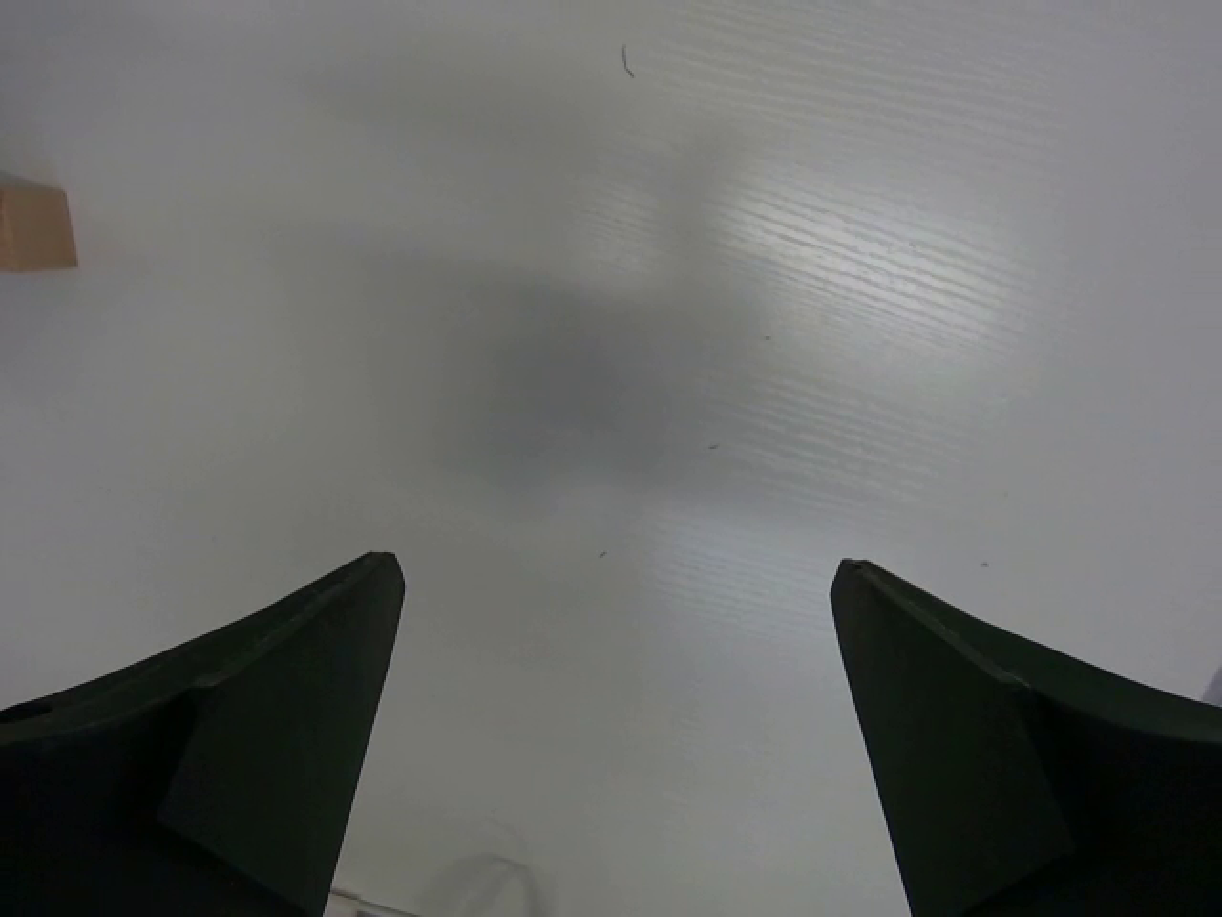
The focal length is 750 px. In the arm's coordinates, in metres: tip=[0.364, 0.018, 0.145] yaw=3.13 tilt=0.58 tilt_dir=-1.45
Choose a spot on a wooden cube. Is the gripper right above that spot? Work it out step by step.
Wooden cube: at (35, 224)
Where the gripper would land: (649, 408)
Error right in the picture: about -0.232 m
Error up in the picture: about 0.073 m
Picture right, in the arm's axes = (cos(yaw), sin(yaw)) = (cos(3.13), sin(3.13)) = (-1.000, 0.012)
Picture up, in the arm's axes = (-sin(yaw), cos(yaw)) = (-0.012, -1.000)
Move = error right * picture right + error up * picture up = -0.232 * (-1.000, 0.012) + 0.073 * (-0.012, -1.000) = (0.231, -0.076) m
Goal = tip + move = (0.364, 0.018) + (0.231, -0.076) = (0.595, -0.058) m
Distance to move = sqrt(0.231^2 + (-0.076)^2) = 0.243 m
Lined up (within 0.02 m)? 0.243 >= 0.02, so no
